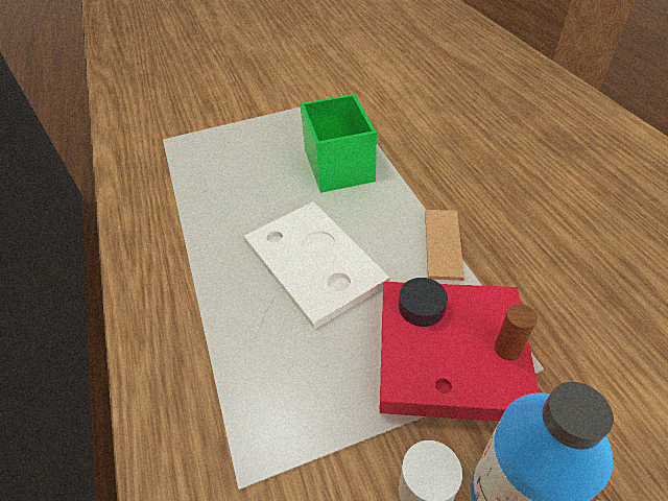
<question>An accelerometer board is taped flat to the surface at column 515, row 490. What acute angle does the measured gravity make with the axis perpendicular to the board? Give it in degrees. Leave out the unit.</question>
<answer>90</answer>
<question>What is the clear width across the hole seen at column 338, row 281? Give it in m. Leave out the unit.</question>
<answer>0.023</answer>
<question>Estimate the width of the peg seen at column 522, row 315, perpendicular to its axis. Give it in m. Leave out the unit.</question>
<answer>0.022</answer>
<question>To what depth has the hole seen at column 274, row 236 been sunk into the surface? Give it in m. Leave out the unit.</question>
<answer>0.008</answer>
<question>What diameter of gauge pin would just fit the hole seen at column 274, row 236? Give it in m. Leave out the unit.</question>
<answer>0.017</answer>
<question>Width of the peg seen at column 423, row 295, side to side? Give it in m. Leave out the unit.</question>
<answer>0.042</answer>
